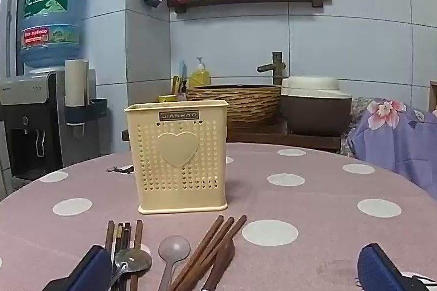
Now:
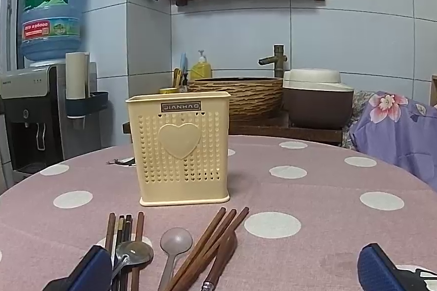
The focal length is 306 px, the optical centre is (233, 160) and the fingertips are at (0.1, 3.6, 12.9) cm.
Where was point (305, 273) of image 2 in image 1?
[301, 281]
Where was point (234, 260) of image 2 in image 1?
[232, 268]
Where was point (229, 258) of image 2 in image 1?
[226, 265]
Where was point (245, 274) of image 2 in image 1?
[242, 282]
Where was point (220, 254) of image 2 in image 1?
[218, 261]
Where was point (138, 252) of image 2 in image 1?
[137, 260]
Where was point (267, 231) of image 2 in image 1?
[264, 239]
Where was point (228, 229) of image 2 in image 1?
[226, 237]
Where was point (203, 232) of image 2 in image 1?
[201, 239]
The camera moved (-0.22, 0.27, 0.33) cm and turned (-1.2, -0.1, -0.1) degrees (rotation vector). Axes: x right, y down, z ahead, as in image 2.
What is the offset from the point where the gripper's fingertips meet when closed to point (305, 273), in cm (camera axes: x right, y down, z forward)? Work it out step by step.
In image 1: (301, 281)
Lens distortion: too large to triangulate
Estimated depth ≈ 28.2 cm
Right of the camera ≈ 7.0 cm
Down from the camera ≈ 11.2 cm
Offset = (right, down, depth) - fingertips = (7.0, 11.2, 28.2) - (0.1, 3.6, 12.9) = (6.9, 7.6, 15.3) cm
Is that point where the fingertips would close? no
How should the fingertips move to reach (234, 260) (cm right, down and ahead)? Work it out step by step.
In image 1: (232, 268)
Lens distortion: small
Without the rotation = (232, 268) rotated by (1.2, 0.1, 0.1) degrees = (232, 261)
Disparity in x = 232 - 234 = -2 px, too small to triangulate
Estimated depth ≈ 31.0 cm
Right of the camera ≈ 0.1 cm
Down from the camera ≈ 10.5 cm
Offset = (right, down, depth) - fingertips = (0.1, 10.5, 31.0) - (0.1, 3.6, 12.9) = (0.0, 6.9, 18.1) cm
Is that point where the fingertips would close? no
